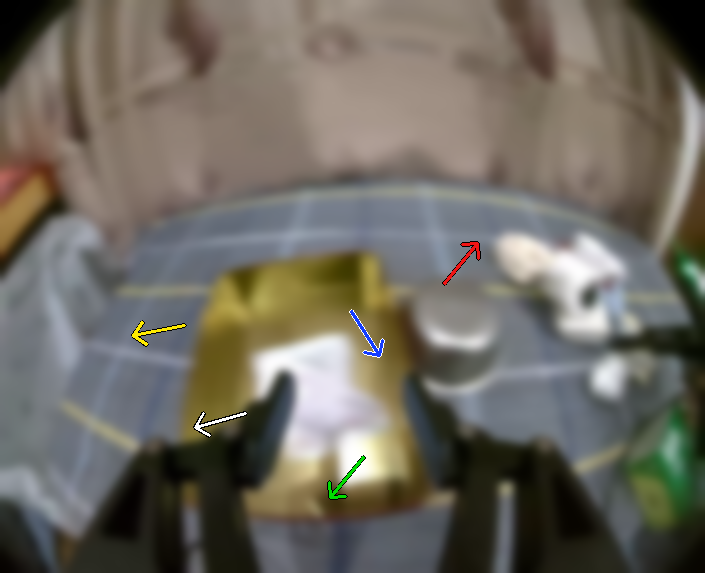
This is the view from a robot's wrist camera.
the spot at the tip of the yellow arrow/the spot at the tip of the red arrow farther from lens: The spot at the tip of the red arrow
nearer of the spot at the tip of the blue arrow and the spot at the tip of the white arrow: The spot at the tip of the white arrow
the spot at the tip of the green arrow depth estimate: 17 centimeters
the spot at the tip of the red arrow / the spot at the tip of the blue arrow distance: 24 centimeters
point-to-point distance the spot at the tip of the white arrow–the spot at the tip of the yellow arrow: 21 centimeters
